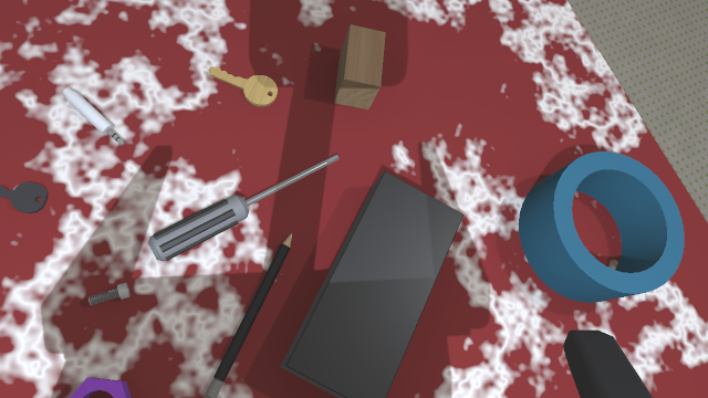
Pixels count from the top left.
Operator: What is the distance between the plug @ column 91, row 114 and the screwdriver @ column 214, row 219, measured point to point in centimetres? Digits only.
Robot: 11.1
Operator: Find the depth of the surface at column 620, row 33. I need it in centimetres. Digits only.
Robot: 175.1
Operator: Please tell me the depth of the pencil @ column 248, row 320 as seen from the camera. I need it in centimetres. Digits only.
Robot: 34.3
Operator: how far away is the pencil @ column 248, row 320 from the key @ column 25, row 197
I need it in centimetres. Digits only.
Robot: 16.0
